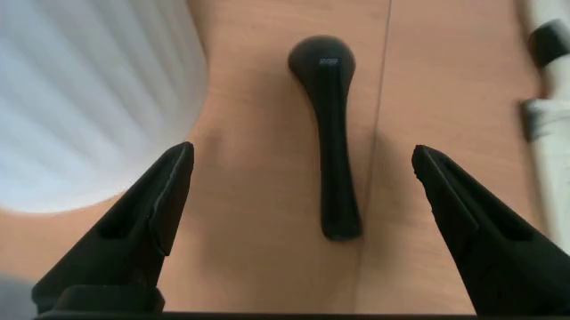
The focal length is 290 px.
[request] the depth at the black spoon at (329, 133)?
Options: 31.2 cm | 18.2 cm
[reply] 18.2 cm
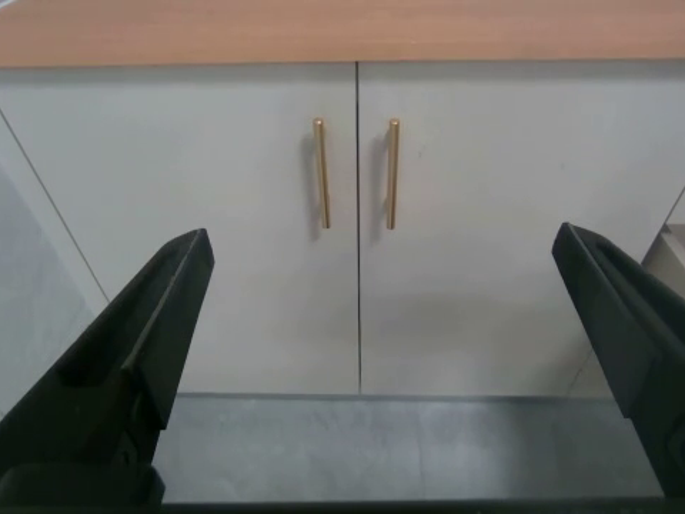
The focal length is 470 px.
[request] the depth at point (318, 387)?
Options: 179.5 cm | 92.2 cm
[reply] 92.2 cm
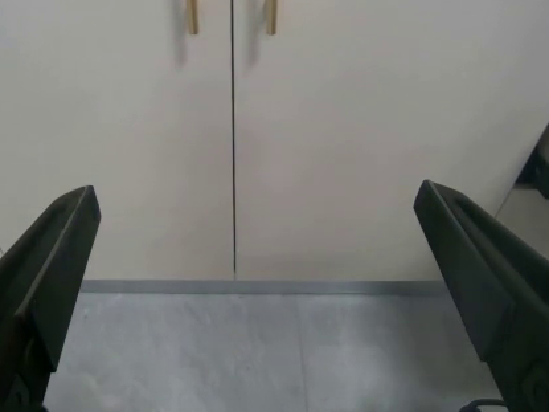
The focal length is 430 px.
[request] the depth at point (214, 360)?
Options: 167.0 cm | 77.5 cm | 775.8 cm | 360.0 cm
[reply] 77.5 cm
